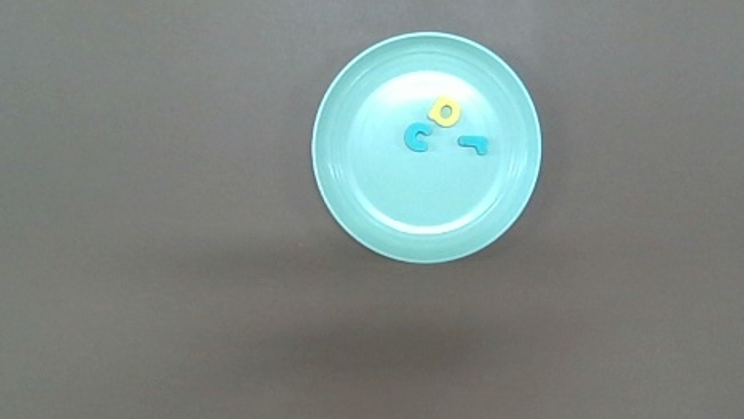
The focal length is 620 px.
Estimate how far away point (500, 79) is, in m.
0.53
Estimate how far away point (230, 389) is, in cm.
59.9
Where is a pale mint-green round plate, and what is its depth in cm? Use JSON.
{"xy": [428, 127], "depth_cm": 54.5}
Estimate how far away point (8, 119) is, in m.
0.55
